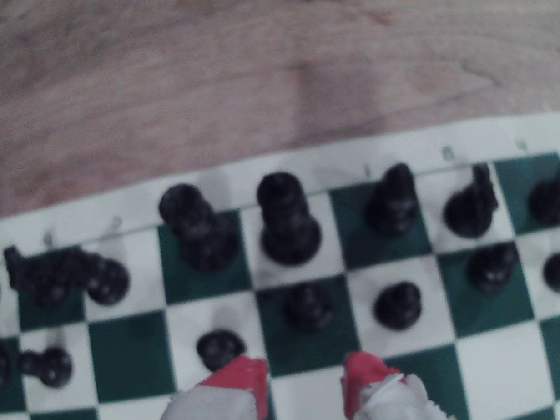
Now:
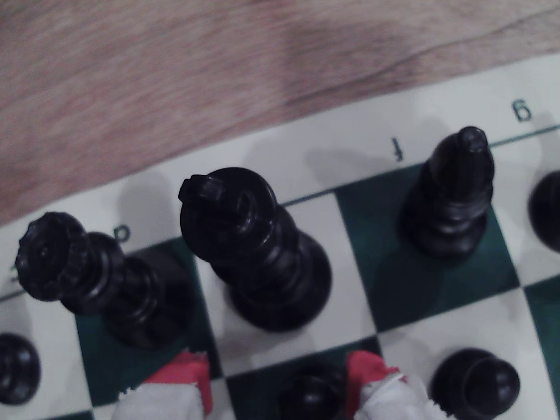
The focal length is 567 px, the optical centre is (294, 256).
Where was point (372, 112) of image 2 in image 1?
[355, 147]
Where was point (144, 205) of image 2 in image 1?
[213, 188]
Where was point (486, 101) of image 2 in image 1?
[426, 146]
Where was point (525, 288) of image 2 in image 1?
[436, 255]
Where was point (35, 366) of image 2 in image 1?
[125, 281]
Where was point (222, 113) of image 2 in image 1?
[264, 139]
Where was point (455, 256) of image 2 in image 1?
[395, 233]
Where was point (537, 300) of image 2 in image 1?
[443, 262]
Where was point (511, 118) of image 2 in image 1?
[439, 157]
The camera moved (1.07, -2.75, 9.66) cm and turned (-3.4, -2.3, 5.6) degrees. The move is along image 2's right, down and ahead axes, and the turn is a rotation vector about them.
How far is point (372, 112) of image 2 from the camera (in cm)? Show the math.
Same point in image 1: (355, 147)
Lens distortion: too large to triangulate
Depth ≈ 14.4 cm
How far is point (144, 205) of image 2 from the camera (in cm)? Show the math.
Same point in image 1: (213, 188)
Lens distortion: small
Without the rotation = (213, 188) rotated by (3.4, 2.3, -5.6) degrees = (228, 161)
Disparity in x = 228 − 144 = 84 px
Pixels from centre = 228 − 294 = -66 px
Depth = (focal length × move right − pixels from centre × move ahead) / disparity = (567 × 1.07 − (-66) × 9.66) / 84 = (606.69 − (-637.56)) / 84 = 1244.25 / 84 = 14.8 cm
